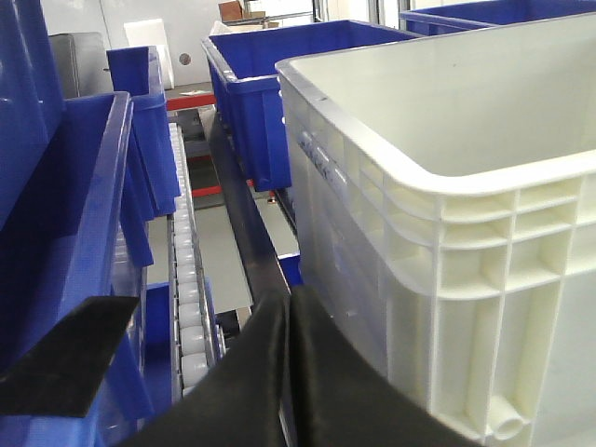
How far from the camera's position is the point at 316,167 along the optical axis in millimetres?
321

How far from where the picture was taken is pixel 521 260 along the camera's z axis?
0.605 feet

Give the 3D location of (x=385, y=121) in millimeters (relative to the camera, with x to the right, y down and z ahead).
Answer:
(95, -78, 441)

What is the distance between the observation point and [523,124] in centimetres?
47.5

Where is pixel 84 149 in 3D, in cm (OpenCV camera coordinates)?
(-23.9, -6.3, 54.6)

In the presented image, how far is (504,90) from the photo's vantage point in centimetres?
45.4

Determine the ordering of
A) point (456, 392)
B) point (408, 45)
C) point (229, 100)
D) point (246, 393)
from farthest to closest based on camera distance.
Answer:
point (229, 100) > point (408, 45) > point (456, 392) > point (246, 393)

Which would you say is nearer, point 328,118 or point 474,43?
point 328,118

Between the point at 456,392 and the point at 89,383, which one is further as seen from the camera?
the point at 456,392

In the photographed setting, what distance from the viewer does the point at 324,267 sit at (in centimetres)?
38.6

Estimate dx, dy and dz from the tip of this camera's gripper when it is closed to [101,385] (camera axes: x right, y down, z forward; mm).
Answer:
(-69, 38, 52)

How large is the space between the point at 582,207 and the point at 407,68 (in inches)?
10.85

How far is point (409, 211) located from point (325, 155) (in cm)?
11.5

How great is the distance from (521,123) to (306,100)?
0.945 feet

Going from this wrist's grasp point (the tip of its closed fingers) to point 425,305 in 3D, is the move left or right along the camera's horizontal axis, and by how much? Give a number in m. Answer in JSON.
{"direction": "right", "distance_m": 0.059}

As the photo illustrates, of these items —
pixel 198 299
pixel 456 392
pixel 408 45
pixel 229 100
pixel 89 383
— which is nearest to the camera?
pixel 89 383

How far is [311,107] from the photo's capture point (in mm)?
290

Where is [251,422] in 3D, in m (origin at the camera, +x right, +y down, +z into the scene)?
(-0.005, 0.030, 0.063)

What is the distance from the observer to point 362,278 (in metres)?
0.275

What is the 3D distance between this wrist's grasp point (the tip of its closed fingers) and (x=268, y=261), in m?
0.393

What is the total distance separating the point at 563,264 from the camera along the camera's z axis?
186 mm

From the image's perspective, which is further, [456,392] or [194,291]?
[194,291]

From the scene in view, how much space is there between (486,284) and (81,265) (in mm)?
196

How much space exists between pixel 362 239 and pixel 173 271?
351 millimetres

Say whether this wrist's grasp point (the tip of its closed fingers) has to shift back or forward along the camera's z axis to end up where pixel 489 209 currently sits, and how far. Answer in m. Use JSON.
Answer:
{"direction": "forward", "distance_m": 0.050}

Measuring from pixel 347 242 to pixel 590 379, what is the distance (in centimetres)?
14.4

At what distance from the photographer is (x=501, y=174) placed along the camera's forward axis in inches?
6.67
